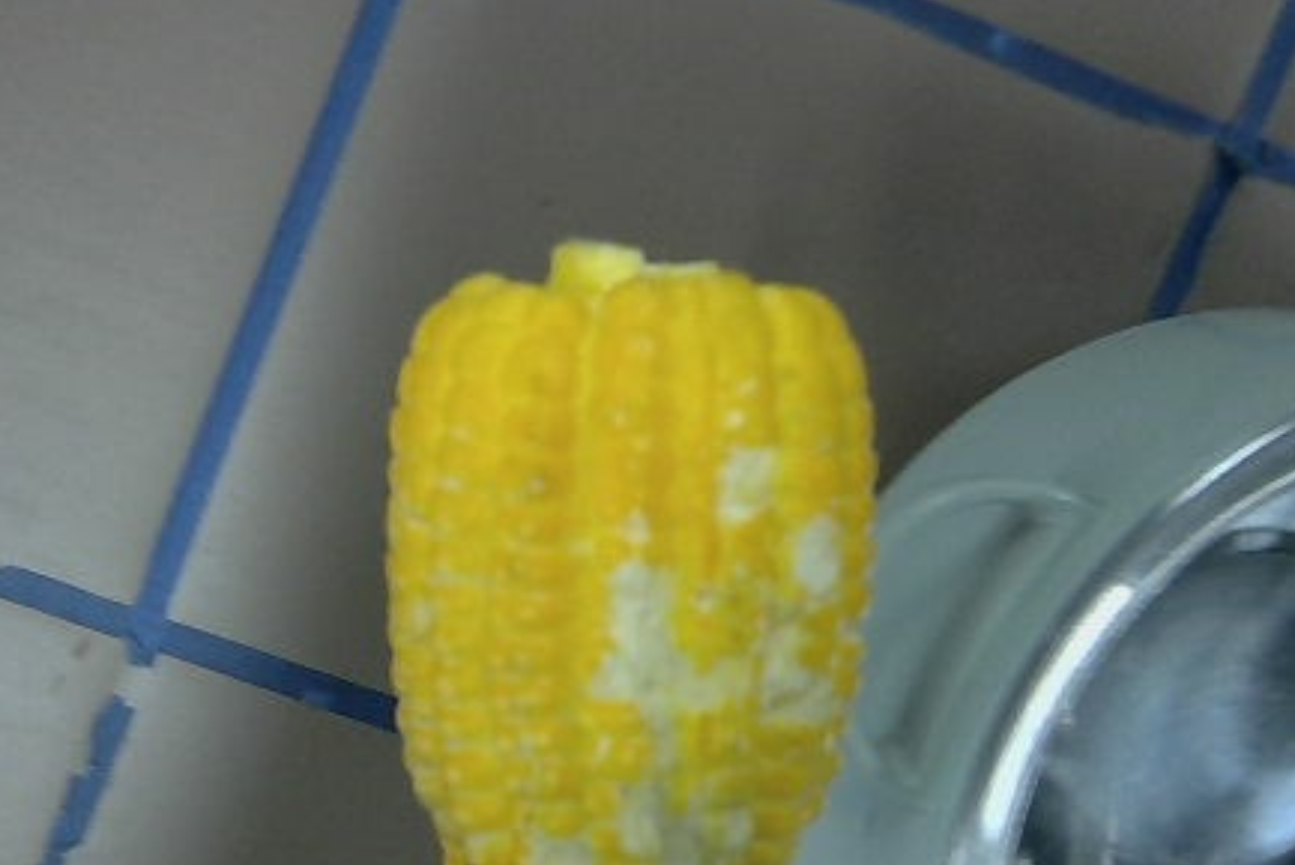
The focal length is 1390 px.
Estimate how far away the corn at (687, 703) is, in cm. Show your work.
Real span ≈ 4.5 cm
Opposite edges: (399, 703), (844, 703)
Span in pixels = 844 - 399 = 445 px
Depth = focal length * real span / span in pixels = 1390 * 4.5 / 445 = 14.1 cm
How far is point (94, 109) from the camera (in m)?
0.376
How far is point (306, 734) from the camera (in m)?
0.401
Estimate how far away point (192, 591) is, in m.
0.393
